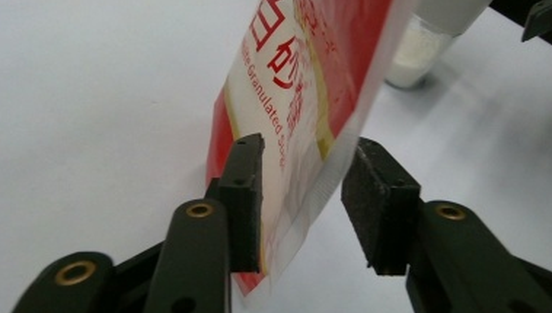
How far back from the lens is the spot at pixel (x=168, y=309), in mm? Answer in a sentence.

The spot at pixel (x=168, y=309) sits 47 millimetres from the camera.

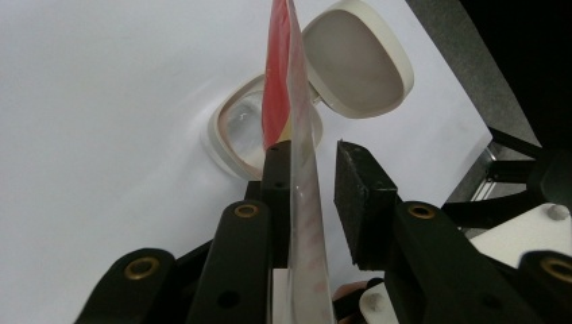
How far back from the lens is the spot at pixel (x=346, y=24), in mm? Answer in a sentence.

The spot at pixel (x=346, y=24) sits 164 millimetres from the camera.

